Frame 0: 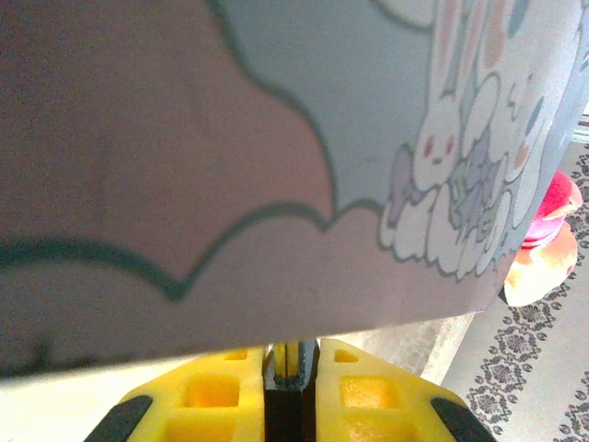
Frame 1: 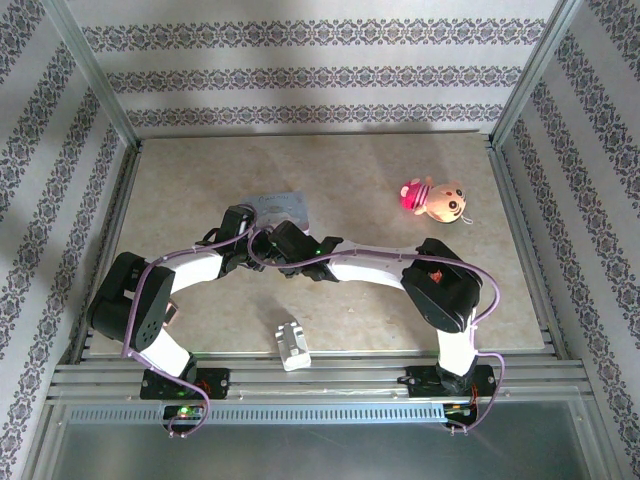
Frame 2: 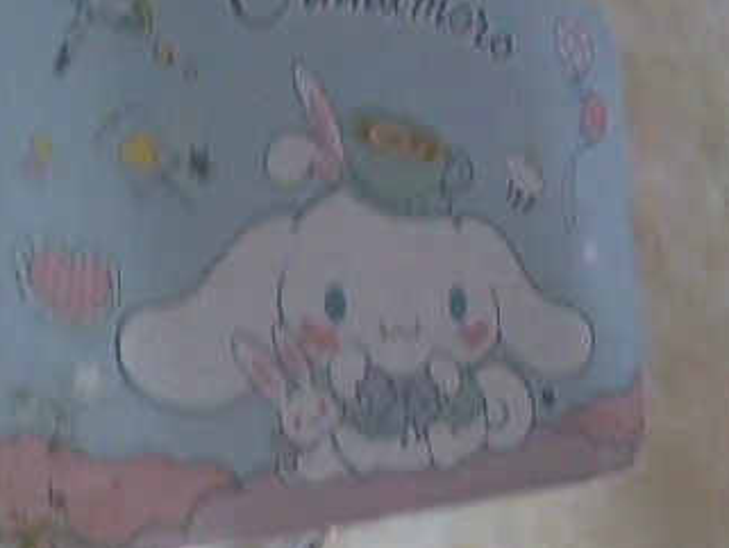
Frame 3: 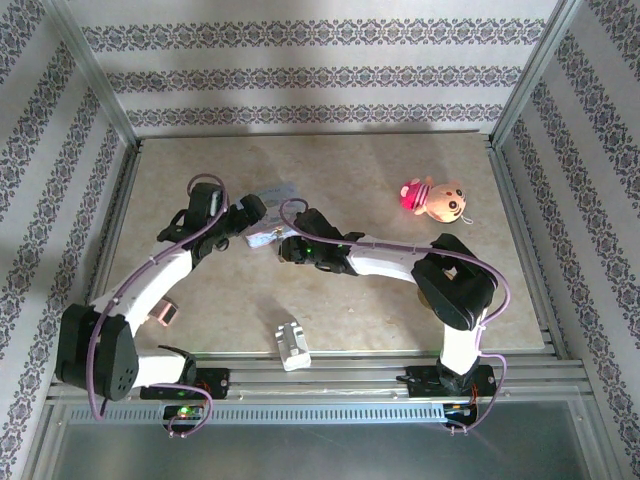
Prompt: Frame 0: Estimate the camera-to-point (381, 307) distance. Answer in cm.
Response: Approximately 7.5 centimetres

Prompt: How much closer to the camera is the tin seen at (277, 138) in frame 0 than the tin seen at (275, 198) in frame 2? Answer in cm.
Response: 13.4 centimetres

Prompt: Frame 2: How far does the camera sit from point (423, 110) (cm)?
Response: Approximately 20.9 centimetres

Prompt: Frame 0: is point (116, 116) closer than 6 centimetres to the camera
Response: Yes

